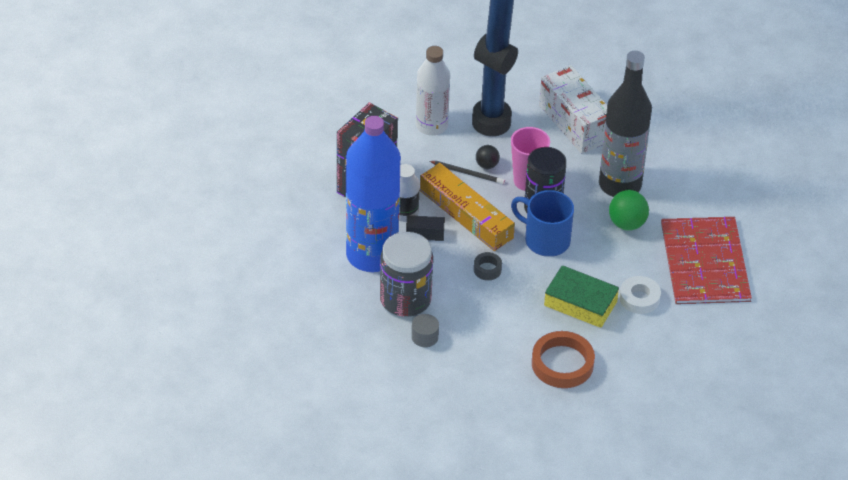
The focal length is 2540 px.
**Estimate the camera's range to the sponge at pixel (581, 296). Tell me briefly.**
The camera sees the sponge at pixel (581, 296) at a depth of 418 cm.

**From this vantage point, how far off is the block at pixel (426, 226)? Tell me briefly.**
The depth of the block at pixel (426, 226) is 428 cm.

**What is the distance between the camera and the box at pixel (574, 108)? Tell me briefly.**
The box at pixel (574, 108) sits 443 cm from the camera.

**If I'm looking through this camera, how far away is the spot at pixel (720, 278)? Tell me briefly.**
The spot at pixel (720, 278) has a depth from the camera of 425 cm.

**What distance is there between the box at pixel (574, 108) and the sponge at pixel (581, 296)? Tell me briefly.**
Between the box at pixel (574, 108) and the sponge at pixel (581, 296), the distance is 41 cm.

